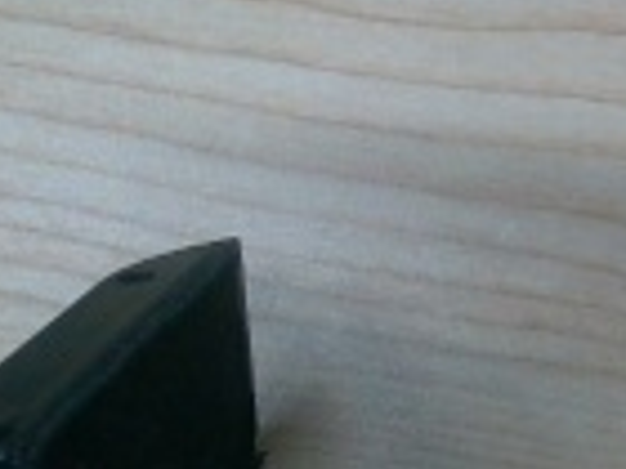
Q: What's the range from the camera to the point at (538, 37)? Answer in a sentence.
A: From the lens, the point at (538, 37) is about 4.9 in away.
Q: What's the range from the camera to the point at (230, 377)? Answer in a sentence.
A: From the lens, the point at (230, 377) is about 3.5 in away.
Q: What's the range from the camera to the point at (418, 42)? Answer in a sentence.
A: From the lens, the point at (418, 42) is about 5.0 in away.
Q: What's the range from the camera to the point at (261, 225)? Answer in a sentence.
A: From the lens, the point at (261, 225) is about 4.7 in away.
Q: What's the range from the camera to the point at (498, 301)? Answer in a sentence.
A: From the lens, the point at (498, 301) is about 4.2 in away.
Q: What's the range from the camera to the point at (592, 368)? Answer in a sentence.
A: From the lens, the point at (592, 368) is about 4.0 in away.
